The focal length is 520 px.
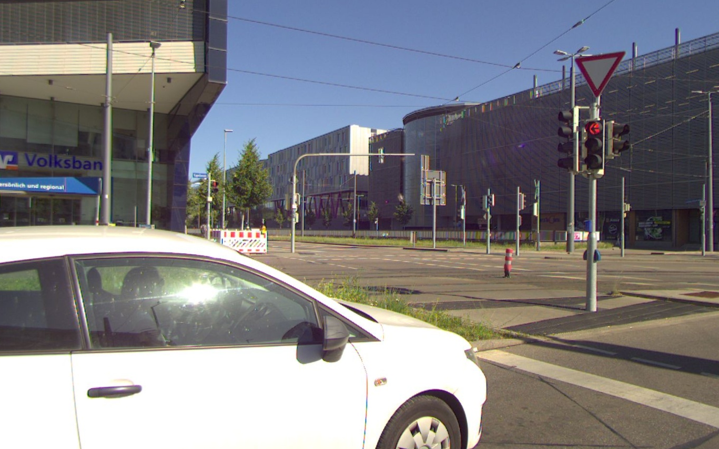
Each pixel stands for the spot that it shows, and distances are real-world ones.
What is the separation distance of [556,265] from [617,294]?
28.7ft

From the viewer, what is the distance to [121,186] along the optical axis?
119 feet

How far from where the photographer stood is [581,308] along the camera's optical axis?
892 centimetres

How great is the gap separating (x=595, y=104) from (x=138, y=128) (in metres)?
30.0

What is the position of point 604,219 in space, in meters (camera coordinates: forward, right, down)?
(71.27, 33.05, -0.64)

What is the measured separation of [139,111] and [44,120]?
542 centimetres

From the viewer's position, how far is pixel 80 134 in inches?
1359

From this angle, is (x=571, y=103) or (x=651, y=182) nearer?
(x=571, y=103)

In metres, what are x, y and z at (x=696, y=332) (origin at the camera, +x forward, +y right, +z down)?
(7.28, 4.61, 1.42)

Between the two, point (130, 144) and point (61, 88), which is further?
point (130, 144)

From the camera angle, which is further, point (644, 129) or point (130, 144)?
point (644, 129)

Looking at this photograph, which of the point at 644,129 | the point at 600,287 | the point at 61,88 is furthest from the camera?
the point at 644,129

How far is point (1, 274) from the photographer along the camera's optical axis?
6.59 feet

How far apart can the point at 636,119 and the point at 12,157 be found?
69342 millimetres

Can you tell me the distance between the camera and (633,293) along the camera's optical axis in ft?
35.8

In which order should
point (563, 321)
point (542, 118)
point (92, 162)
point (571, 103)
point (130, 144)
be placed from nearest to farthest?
1. point (563, 321)
2. point (571, 103)
3. point (92, 162)
4. point (130, 144)
5. point (542, 118)

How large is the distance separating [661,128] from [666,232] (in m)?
12.2

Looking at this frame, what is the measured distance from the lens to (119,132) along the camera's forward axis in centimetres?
3593

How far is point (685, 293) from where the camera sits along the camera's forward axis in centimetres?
1043

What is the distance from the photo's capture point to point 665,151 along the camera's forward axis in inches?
2520

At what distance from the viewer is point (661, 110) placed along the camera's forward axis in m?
78.5

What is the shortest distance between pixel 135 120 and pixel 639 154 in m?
60.3

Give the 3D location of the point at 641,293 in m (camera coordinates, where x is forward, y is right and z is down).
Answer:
(10.79, 5.75, 1.36)
